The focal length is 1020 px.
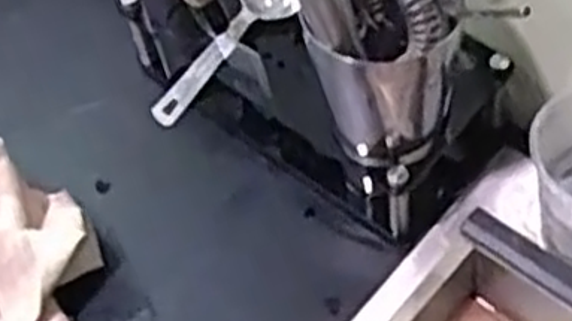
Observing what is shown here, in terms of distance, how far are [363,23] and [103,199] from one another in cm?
23.1

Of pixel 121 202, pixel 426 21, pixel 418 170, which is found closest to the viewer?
pixel 426 21

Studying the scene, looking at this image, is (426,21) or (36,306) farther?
(36,306)

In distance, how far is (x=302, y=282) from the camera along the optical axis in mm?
634

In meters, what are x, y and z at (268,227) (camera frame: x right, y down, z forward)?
(-0.012, 0.044, 0.664)

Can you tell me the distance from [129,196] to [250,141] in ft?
0.296

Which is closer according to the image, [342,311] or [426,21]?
[426,21]

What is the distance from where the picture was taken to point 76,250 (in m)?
0.624

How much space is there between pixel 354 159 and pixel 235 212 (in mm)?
100

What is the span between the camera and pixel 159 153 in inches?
27.69

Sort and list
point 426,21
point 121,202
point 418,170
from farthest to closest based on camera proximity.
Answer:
point 121,202, point 418,170, point 426,21

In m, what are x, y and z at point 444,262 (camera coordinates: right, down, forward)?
(0.099, 0.063, 0.626)

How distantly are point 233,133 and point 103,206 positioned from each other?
102mm

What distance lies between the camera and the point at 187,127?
707mm

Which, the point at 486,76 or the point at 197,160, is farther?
the point at 197,160

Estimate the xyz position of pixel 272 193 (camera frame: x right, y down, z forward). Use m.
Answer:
(-0.009, 0.022, 0.681)

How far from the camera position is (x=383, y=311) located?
0.621m

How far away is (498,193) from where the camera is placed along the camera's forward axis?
656 millimetres

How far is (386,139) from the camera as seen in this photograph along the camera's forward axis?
1.975ft

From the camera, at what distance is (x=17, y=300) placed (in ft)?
2.042

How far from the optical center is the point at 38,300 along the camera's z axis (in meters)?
0.624

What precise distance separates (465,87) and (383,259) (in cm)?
12.0

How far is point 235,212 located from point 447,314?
156 mm
